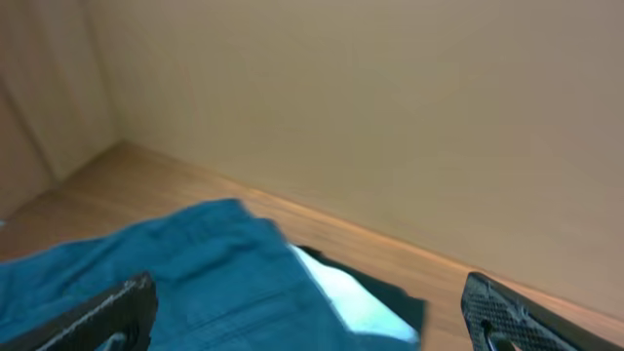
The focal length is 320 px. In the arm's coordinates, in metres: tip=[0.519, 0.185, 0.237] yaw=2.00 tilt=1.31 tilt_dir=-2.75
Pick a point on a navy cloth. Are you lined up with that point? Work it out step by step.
Navy cloth: pixel (244, 302)
Spot straight below the gripper: below the picture
Offset right in the picture ≈ -0.032 m
Offset up in the picture ≈ 0.073 m
Picture right, in the arm's axes = (cos(yaw), sin(yaw)) = (cos(2.00), sin(2.00)) = (-0.416, 0.909)
Picture up, in the arm's axes = (-sin(yaw), cos(yaw)) = (-0.909, -0.416)
Move = offset right * picture right + offset up * picture up = -0.032 * (-0.416, 0.909) + 0.073 * (-0.909, -0.416) = (-0.053, -0.059) m
New position = tip + move = (0.519, 0.185) + (-0.053, -0.059) = (0.466, 0.126) m
Distance to move = sqrt((-0.053)^2 + (-0.059)^2) = 0.079 m
Lined up (within 0.02 m)? 0.079 >= 0.02, so no
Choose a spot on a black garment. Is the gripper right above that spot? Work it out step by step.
Black garment: pixel (408, 307)
Spot straight below the gripper: below the picture
Offset right in the picture ≈ 0.138 m
Offset up in the picture ≈ 0.115 m
Picture right, in the arm's axes = (cos(yaw), sin(yaw)) = (cos(2.00), sin(2.00)) = (-0.416, 0.909)
Picture up, in the arm's axes = (-sin(yaw), cos(yaw)) = (-0.909, -0.416)
Move = offset right * picture right + offset up * picture up = 0.138 * (-0.416, 0.909) + 0.115 * (-0.909, -0.416) = (-0.162, 0.078) m
New position = tip + move = (0.519, 0.185) + (-0.162, 0.078) = (0.357, 0.263) m
Distance to move = sqrt((-0.162)^2 + 0.078^2) = 0.180 m
Lined up (within 0.02 m)? 0.180 >= 0.02, so no
